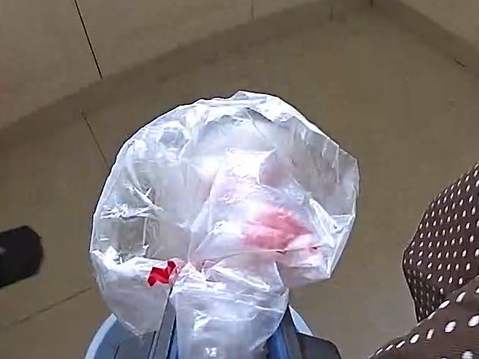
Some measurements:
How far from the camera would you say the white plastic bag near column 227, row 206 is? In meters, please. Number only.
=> 0.120
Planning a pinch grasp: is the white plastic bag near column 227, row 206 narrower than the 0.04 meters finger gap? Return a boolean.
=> false
